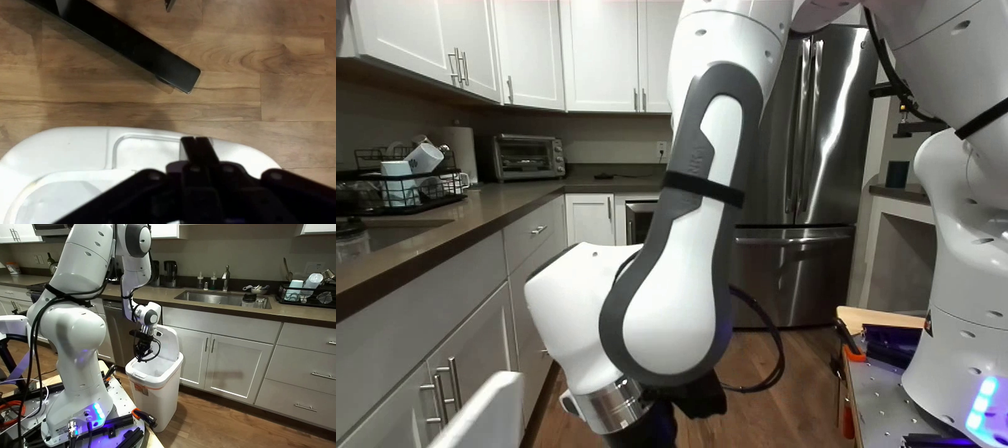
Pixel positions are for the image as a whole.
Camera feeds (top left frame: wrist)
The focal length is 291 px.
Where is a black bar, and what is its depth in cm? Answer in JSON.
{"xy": [135, 46], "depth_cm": 78.3}
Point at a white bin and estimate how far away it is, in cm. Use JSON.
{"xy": [60, 148], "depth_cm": 25.6}
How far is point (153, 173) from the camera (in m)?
0.12
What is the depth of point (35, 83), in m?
0.81
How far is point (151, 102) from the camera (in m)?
0.86
